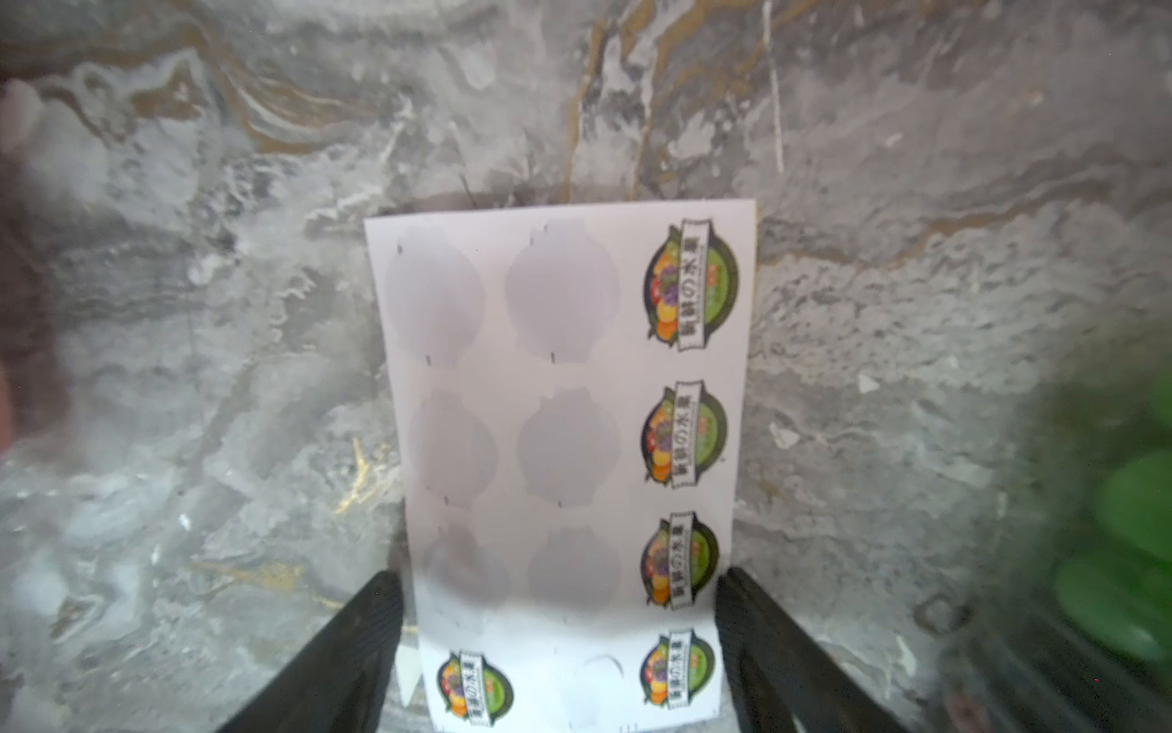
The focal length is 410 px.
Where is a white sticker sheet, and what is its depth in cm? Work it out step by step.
Location: (566, 444)
Opposite edges: (402, 479), (737, 462)
Size in pixels = √((737 − 402)² + (479 − 462)²) = 335 px
Real size ≈ 7.4 cm
Depth = focal length × real size / size in pixels = 410 × 7.4 / 335 = 9.1 cm
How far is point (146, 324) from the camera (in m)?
0.083
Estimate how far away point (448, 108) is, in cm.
7.5
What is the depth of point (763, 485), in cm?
9.2
